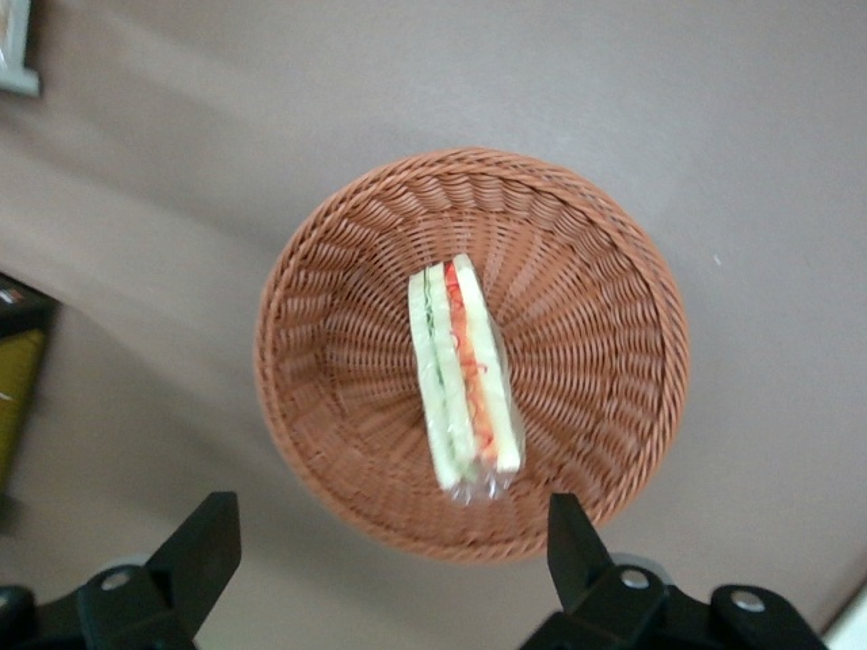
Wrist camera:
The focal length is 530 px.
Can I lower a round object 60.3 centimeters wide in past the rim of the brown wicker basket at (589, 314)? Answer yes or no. no
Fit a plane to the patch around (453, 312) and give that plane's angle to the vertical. 46 degrees
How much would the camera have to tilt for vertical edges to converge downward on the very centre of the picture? 14 degrees
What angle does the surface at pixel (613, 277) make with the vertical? 24 degrees
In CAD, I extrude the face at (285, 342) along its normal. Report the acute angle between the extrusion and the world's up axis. 60 degrees
